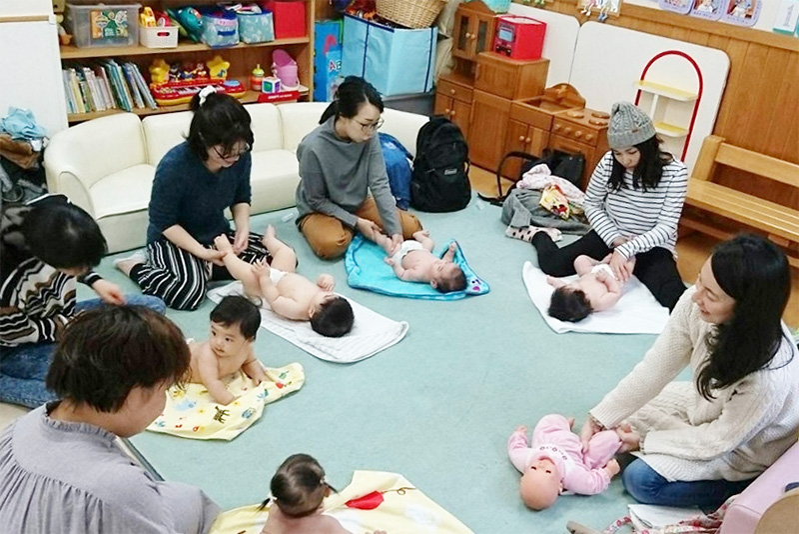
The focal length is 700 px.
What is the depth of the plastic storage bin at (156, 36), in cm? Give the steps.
Endpoints: (139, 36), (178, 36)
True size ≈ 21.4 cm
Apparent size = 178 − 139 = 39 px
Depth = focal length × true size / apparent size = 700 × 21.4 / 39 = 384.1 cm
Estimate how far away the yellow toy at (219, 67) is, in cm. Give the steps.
Endpoints: (218, 55), (218, 79)
True size ≈ 14.2 cm
Apparent size = 79 − 55 = 24 px
Depth = focal length × true size / apparent size = 700 × 14.2 / 24 = 414.2 cm
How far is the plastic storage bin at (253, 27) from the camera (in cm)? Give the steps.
Endpoints: (238, 27), (273, 27)
True size ≈ 20.9 cm
Apparent size = 273 − 238 = 35 px
Depth = focal length × true size / apparent size = 700 × 20.9 / 35 = 418.0 cm
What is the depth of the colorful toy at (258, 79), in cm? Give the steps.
Endpoints: (260, 64), (253, 90)
True size ≈ 16.8 cm
Apparent size = √((260 − 253)² + (90 − 64)²) = 27 px
Depth = focal length × true size / apparent size = 700 × 16.8 / 27 = 435.6 cm
